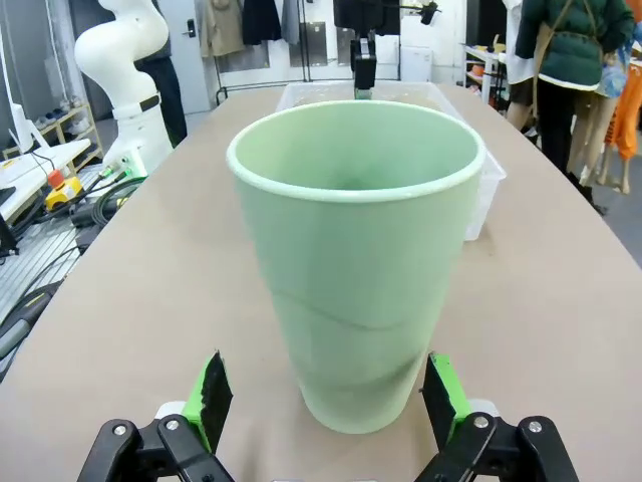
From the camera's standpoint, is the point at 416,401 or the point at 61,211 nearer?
the point at 416,401

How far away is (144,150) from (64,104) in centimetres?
277.8

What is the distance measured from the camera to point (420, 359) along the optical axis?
156 millimetres

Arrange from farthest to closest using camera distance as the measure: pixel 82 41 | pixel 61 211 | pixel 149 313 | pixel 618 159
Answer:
pixel 618 159
pixel 61 211
pixel 82 41
pixel 149 313

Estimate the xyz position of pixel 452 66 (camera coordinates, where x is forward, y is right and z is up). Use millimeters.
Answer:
(3363, 1392, 1993)

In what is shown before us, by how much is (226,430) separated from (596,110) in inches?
85.80

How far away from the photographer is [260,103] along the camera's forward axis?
2.368 ft

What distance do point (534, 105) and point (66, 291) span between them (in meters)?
1.942

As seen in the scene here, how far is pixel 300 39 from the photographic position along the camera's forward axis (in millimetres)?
3297

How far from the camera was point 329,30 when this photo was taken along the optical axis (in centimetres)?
323.7

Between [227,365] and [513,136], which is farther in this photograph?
[513,136]

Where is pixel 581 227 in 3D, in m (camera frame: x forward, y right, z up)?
(0.329, 0.284, 0.029)

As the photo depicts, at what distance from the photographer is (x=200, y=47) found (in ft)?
10.566

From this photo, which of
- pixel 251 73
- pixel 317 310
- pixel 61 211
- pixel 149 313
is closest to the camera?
pixel 317 310

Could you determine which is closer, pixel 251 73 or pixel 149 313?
pixel 149 313

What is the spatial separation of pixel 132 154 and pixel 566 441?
869 millimetres

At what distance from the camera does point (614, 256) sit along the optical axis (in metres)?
0.289

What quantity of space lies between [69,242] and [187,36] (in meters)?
3.469

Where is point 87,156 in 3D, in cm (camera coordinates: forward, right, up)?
(277.6, -214.0, 89.6)

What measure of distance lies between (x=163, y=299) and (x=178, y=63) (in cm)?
392.8

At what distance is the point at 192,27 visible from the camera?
3.069m

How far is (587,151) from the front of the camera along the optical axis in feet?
5.368

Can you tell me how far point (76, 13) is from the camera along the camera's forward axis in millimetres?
3144
